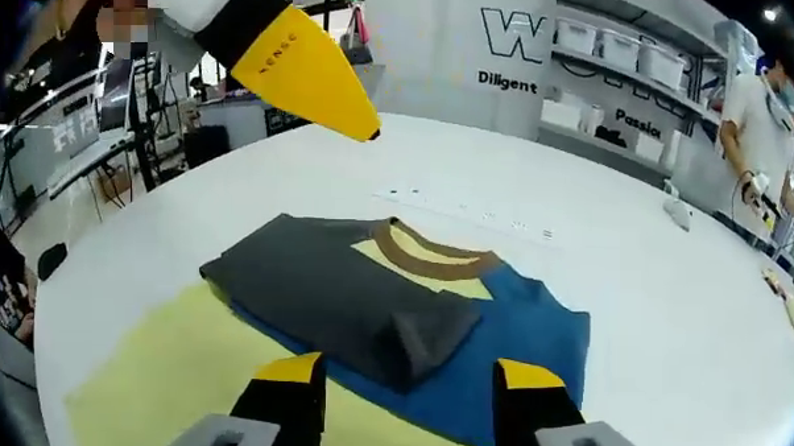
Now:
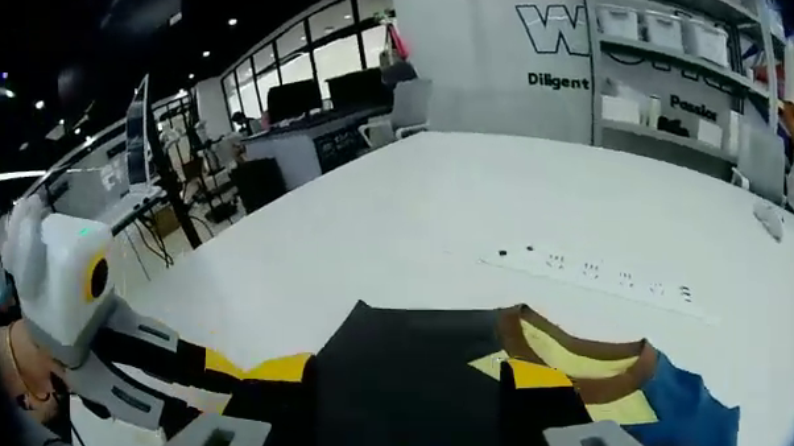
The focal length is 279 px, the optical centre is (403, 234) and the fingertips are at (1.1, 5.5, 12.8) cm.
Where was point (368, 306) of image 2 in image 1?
[290, 216]
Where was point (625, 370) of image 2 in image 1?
[466, 263]
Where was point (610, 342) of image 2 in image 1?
[459, 248]
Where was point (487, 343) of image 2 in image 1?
[364, 236]
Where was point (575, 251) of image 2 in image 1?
[455, 194]
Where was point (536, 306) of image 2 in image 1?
[406, 221]
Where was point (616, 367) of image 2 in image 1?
[457, 261]
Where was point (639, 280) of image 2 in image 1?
[504, 219]
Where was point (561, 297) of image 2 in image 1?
[433, 222]
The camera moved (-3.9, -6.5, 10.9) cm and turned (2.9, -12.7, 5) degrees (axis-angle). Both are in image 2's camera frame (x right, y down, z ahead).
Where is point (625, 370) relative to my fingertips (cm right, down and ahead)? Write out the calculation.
Match in image 1: (466, 263)
Lens distortion: too large to triangulate
Depth by eye: about 13.8 cm
Right of the camera: about 16.4 cm
Down from the camera: about 10.1 cm
Offset = (right, down, depth) - fingertips = (16.4, 10.1, 13.8) - (1.1, 5.5, 12.8) = (15.3, 4.6, 1.0) cm
Between the fingers? no
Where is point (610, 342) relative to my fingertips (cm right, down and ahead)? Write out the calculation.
Match in image 1: (459, 248)
Lens distortion: too large to triangulate
Depth by eye: about 16.7 cm
Right of the camera: about 16.7 cm
Down from the camera: about 8.8 cm
Offset = (right, down, depth) - fingertips = (16.7, 8.8, 16.7) - (1.1, 5.5, 12.8) = (15.6, 3.3, 3.9) cm
Between the fingers? no
